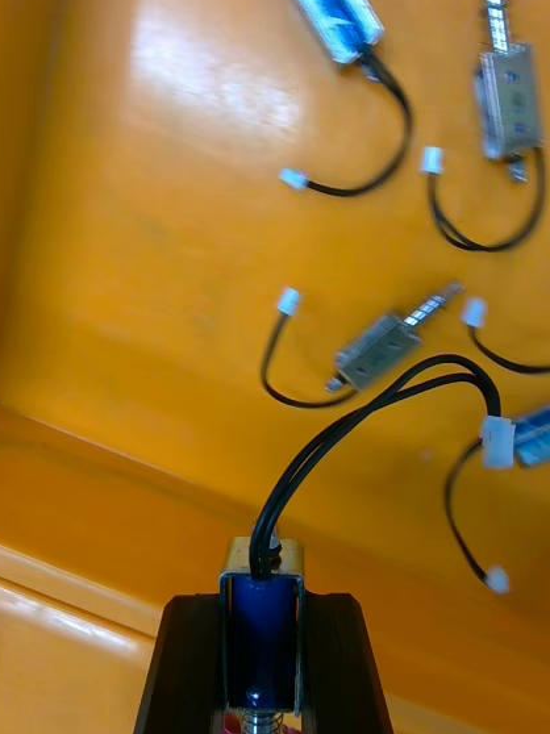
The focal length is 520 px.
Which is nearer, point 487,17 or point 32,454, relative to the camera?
point 487,17

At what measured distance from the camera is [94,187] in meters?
0.19

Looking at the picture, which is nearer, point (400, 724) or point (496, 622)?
point (400, 724)

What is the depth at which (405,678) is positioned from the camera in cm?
18.4

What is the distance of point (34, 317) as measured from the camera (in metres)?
0.21

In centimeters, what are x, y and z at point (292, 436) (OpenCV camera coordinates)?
(0.7, 2.9, 21.9)

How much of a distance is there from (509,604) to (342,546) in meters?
0.08

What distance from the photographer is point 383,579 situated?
0.23 meters

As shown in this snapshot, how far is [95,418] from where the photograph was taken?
22.7 cm

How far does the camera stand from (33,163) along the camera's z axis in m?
0.19

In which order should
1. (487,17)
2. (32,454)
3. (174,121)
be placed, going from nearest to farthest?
(487,17) < (174,121) < (32,454)

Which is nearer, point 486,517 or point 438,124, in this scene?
point 438,124

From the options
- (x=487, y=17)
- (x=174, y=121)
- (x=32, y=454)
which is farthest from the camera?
(x=32, y=454)

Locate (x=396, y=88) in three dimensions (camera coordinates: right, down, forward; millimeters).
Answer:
(39, -90, 167)

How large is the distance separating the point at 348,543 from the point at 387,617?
36 millimetres

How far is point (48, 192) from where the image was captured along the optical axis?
0.642 feet

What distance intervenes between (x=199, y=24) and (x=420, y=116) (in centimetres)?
8.1

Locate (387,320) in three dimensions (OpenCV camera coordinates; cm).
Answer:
(4.1, -1.7, 18.9)

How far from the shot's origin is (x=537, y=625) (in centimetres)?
23.5

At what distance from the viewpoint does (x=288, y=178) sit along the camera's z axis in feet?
0.60

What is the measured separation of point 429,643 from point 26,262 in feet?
0.72

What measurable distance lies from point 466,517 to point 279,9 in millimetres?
207

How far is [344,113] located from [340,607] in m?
0.15
